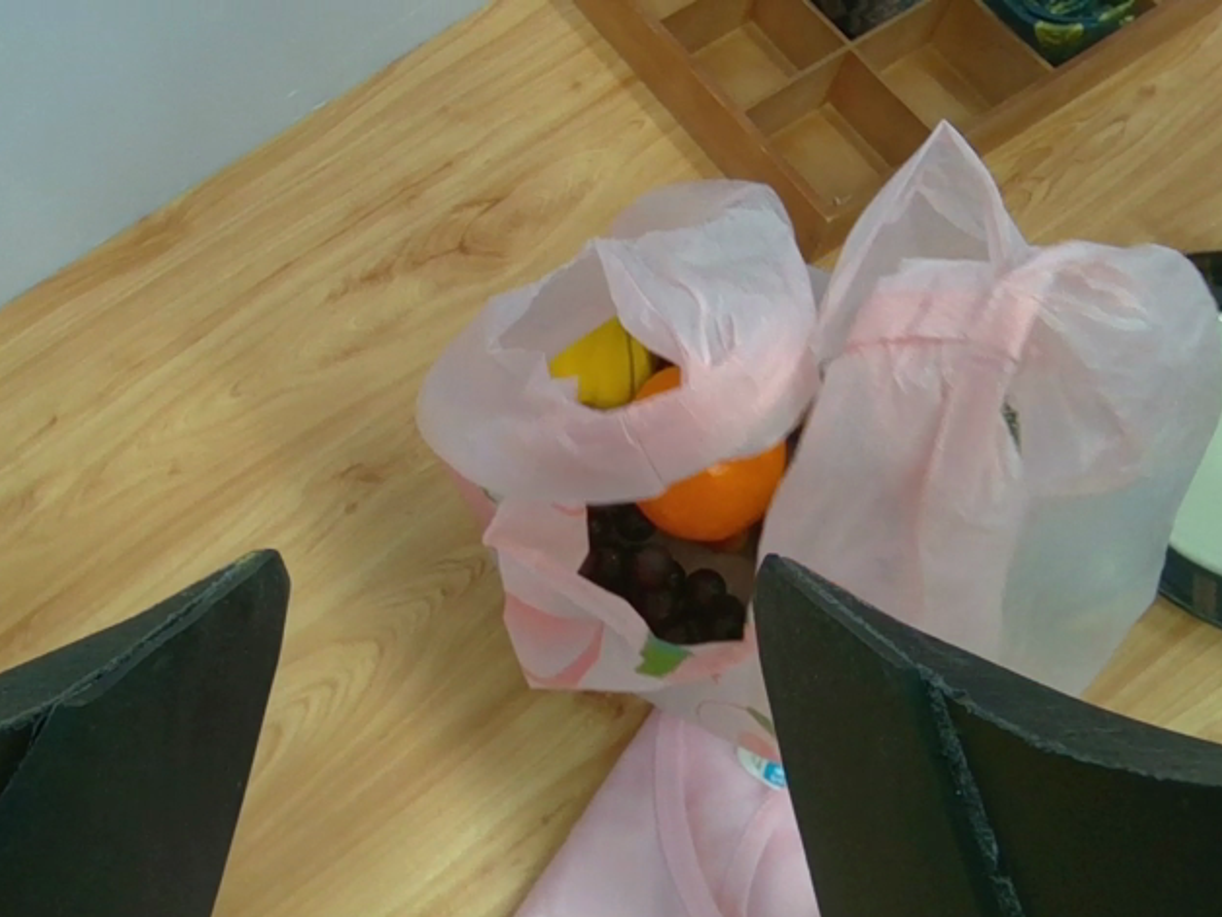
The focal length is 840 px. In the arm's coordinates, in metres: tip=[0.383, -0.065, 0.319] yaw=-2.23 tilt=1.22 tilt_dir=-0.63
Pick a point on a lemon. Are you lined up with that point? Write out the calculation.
Lemon: at (606, 359)
Going straight down, the gripper lands at: (563, 677)
Gap right in the image ≈ 0.020 m
Gap up in the image ≈ 0.157 m
Image right, in the arm's axes = (cos(yaw), sin(yaw)) = (cos(-2.23), sin(-2.23)) = (-0.612, -0.790)
Image up, in the arm's axes = (-sin(yaw), cos(yaw)) = (0.790, -0.612)
Move = gap right * image right + gap up * image up = 0.020 * (-0.612, -0.790) + 0.157 * (0.790, -0.612) = (0.112, -0.112) m
Goal = tip + move = (0.383, -0.065) + (0.112, -0.112) = (0.495, -0.177) m
Distance to move = sqrt(0.112^2 + (-0.112)^2) = 0.158 m
Lined up (within 0.02 m)? 0.158 >= 0.02, so no
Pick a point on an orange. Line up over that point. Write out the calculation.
Orange: at (711, 507)
Going straight down, the gripper lands at: (563, 677)
Gap right in the image ≈ 0.065 m
Gap up in the image ≈ 0.081 m
Image right, in the arm's axes = (cos(yaw), sin(yaw)) = (cos(-2.23), sin(-2.23)) = (-0.612, -0.790)
Image up, in the arm's axes = (-sin(yaw), cos(yaw)) = (0.790, -0.612)
Move = gap right * image right + gap up * image up = 0.065 * (-0.612, -0.790) + 0.081 * (0.790, -0.612) = (0.024, -0.101) m
Goal = tip + move = (0.383, -0.065) + (0.024, -0.101) = (0.407, -0.166) m
Distance to move = sqrt(0.024^2 + (-0.101)^2) = 0.104 m
Lined up before moving (within 0.02 m)? 0.104 >= 0.02, so no
